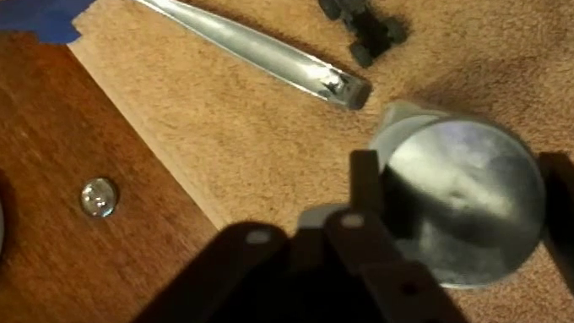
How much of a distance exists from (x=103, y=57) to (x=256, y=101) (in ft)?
0.28

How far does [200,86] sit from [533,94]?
161 millimetres

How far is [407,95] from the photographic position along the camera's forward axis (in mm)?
288

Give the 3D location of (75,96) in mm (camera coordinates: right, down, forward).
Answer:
(-111, -35, 338)

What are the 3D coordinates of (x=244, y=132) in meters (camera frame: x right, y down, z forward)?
(-0.021, -0.015, 0.311)

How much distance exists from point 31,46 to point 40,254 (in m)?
0.11

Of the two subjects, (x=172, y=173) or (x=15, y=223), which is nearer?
(x=172, y=173)

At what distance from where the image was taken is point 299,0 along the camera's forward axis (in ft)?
0.97

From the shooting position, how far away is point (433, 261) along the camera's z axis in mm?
156

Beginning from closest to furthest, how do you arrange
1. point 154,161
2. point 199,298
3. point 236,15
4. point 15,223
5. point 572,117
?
point 199,298
point 572,117
point 236,15
point 154,161
point 15,223

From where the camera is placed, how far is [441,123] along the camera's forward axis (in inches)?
6.17

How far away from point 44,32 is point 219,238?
0.24 metres

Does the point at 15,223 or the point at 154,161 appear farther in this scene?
the point at 15,223

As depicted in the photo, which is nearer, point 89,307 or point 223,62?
point 223,62

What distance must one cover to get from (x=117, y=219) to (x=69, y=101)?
0.221 ft

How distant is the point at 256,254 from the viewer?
0.11 metres

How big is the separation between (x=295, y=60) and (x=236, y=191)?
2.85 inches

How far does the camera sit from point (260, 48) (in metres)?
0.30

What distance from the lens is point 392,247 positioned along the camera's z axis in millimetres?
116

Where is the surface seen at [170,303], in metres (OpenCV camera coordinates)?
(-0.018, 0.022, 0.103)

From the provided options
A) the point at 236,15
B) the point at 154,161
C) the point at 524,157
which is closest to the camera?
the point at 524,157

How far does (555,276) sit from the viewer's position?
276mm

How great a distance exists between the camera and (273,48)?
296 mm
